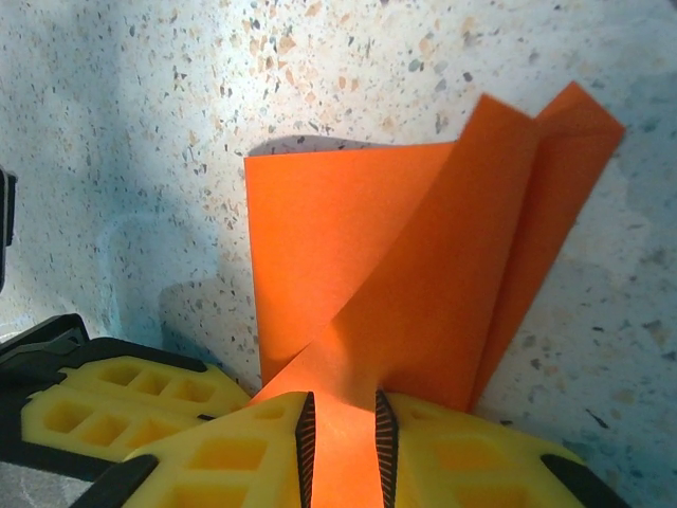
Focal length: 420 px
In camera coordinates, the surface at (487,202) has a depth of 0.07 meters.
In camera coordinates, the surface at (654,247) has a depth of 0.06 meters.
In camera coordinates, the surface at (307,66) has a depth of 0.09 meters.
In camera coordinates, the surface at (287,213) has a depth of 0.10 meters.
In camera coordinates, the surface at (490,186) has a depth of 0.07 meters.
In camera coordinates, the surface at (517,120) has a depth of 0.07 meters.
